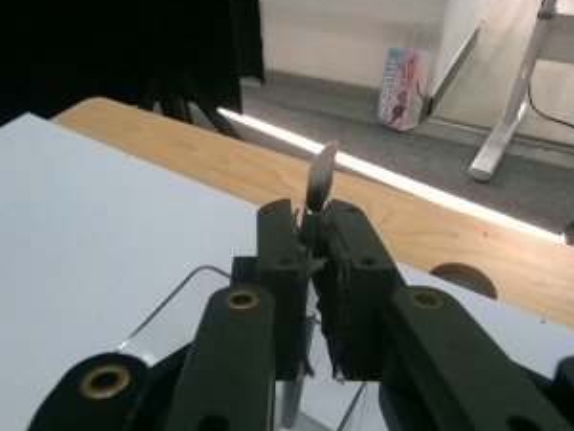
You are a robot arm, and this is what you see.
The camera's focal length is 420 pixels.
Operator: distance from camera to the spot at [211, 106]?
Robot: Roughly 149.1 cm from the viewpoint.
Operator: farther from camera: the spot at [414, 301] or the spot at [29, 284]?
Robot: The farther one is the spot at [29, 284].
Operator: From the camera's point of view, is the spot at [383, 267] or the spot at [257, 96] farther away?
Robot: The spot at [257, 96] sits farther back.
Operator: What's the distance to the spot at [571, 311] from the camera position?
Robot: The camera is 30.0 cm from the spot at [571, 311].
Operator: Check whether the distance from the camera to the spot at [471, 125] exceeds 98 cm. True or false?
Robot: True
